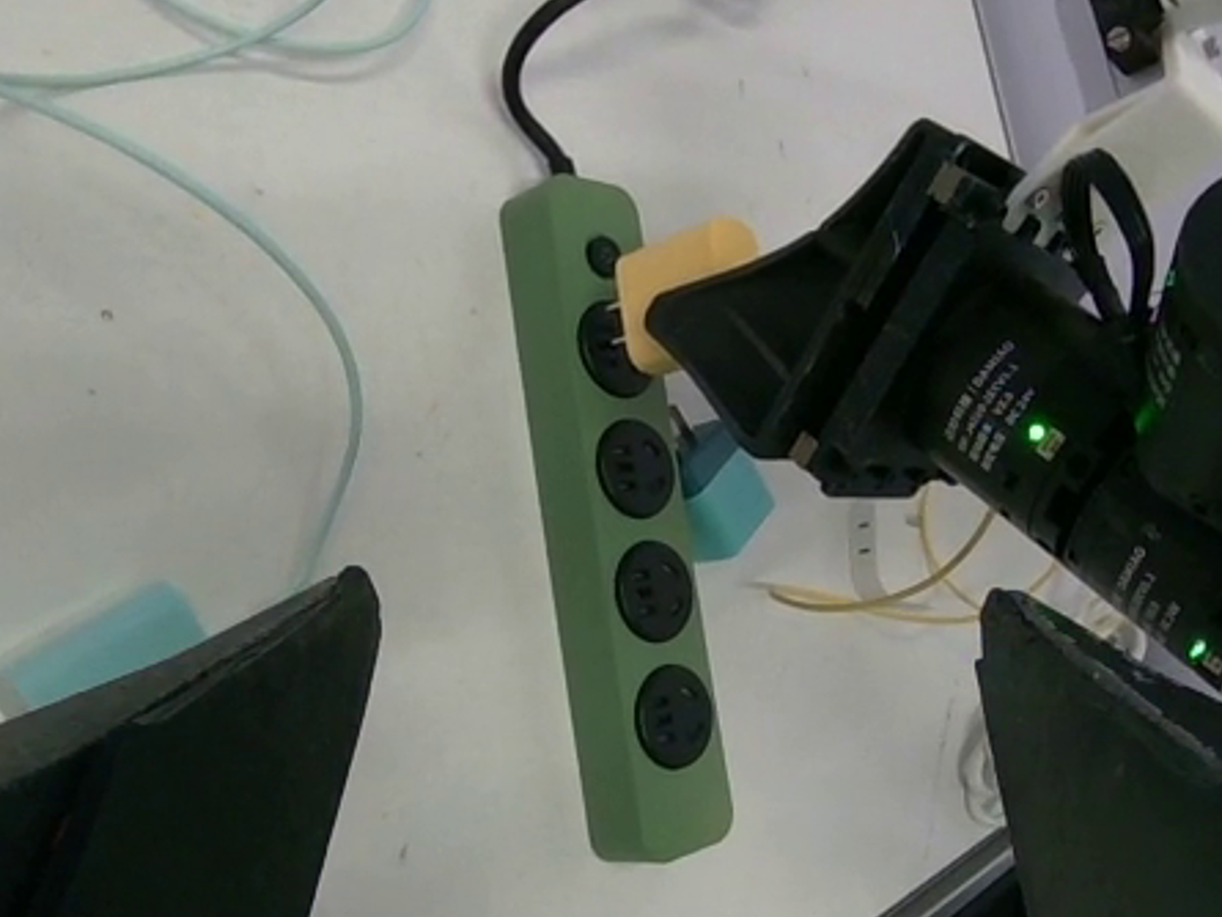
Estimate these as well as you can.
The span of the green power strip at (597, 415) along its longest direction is 245 mm.
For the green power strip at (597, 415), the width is 51 mm.
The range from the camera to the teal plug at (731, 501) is 429 mm.
